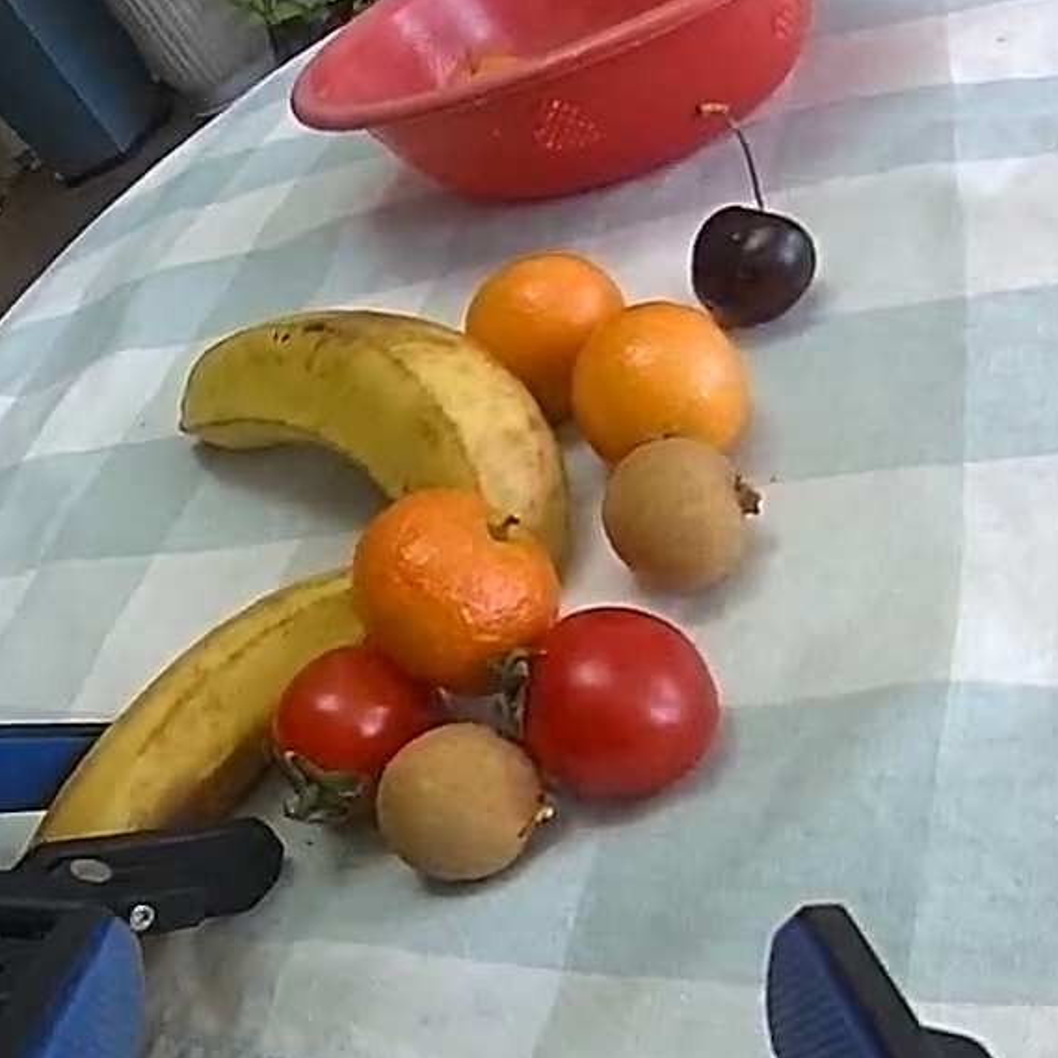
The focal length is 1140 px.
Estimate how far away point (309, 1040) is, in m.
0.18
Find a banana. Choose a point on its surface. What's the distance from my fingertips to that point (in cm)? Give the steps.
Where the fingertips would meet: pixel (456, 943), depth ≈ 12.9 cm
Banana: pixel (203, 718), depth ≈ 21.5 cm
Ahead = object depth - fingertip depth = 21.5 - 12.9 = 8.6 cm
Right of the fingertips ≈ -4.8 cm
Down from the fingertips ≈ -2.0 cm
Distance = sqrt(ahead^2 + right^2 + down^2) = sqrt(8.6^2 + (-4.8)^2 + (-2.0)^2) = 10.0 cm
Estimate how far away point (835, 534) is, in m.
0.20
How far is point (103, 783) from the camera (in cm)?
20.9
